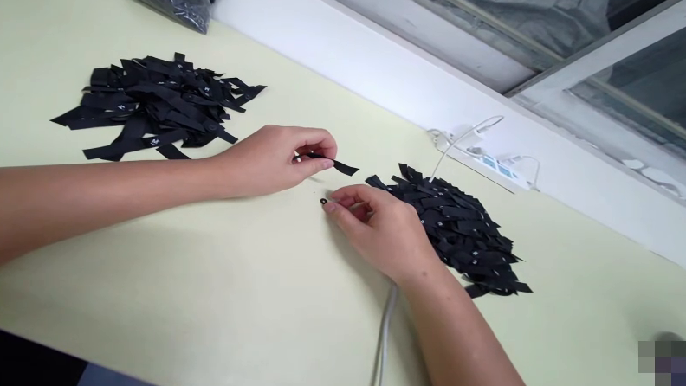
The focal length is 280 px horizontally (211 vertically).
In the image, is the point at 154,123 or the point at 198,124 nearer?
the point at 154,123

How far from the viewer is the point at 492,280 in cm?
42.8

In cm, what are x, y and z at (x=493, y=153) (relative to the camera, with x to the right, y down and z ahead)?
(33.3, -12.4, 68.0)

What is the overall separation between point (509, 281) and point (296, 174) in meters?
0.365

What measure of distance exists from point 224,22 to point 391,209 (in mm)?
553

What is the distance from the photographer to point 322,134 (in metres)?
0.257

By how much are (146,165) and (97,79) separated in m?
0.199

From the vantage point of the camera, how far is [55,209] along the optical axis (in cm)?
14.4

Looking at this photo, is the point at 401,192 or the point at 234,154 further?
the point at 401,192

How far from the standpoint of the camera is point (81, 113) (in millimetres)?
219

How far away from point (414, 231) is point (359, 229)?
50 millimetres

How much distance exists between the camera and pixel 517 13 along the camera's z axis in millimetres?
642

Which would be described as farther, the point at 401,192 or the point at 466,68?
the point at 466,68

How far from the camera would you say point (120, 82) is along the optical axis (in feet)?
0.825

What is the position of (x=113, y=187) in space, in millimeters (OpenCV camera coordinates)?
(-145, -3, 157)

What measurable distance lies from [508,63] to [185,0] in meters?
0.652

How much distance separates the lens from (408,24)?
542 millimetres

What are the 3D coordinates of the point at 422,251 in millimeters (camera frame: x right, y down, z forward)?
(65, 64, 274)

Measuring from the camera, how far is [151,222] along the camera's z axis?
23.8cm

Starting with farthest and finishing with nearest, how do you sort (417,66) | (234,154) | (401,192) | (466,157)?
(466,157)
(417,66)
(401,192)
(234,154)

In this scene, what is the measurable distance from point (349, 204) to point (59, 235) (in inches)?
10.35

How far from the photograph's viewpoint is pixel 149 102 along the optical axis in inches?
10.01

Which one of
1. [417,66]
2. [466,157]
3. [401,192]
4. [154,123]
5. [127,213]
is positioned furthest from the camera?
[466,157]
